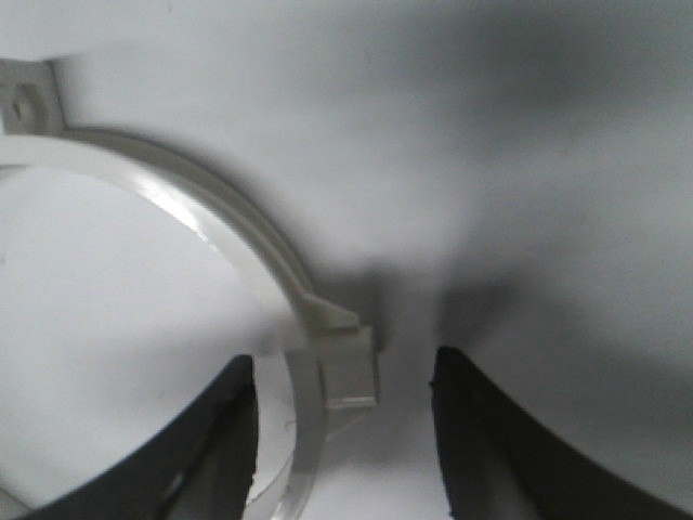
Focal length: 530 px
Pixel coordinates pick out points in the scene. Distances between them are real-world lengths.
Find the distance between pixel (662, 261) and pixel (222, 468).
around 100 mm
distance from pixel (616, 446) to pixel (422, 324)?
around 55 mm
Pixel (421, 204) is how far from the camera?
around 120 mm
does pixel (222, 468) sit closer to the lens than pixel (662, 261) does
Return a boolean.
true
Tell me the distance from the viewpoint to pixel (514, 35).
around 110 mm
